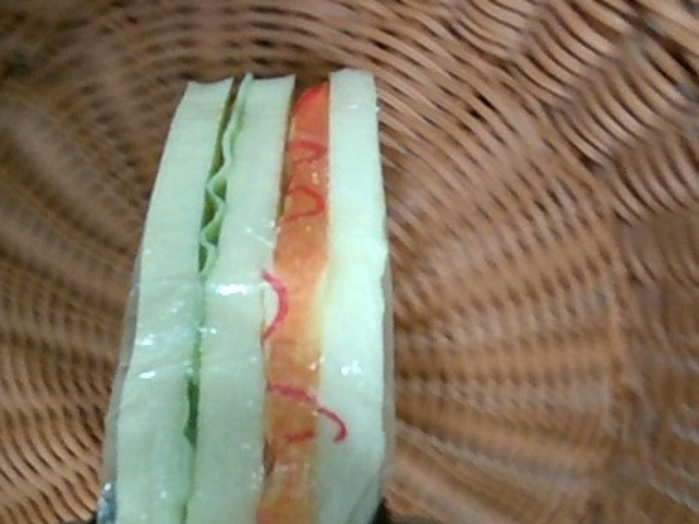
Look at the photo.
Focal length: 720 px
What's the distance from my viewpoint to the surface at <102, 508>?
The camera is 13 cm from the surface at <102, 508>.

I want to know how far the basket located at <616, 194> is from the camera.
19 cm.

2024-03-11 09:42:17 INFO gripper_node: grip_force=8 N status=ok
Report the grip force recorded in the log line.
The recorded grip force is 8 N.

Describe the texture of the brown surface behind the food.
Woven, wicker-like strands

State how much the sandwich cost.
I can't tell the sandwich's price from the photo.

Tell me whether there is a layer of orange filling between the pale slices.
Yes, an orange layer sits between two of the pale slices.

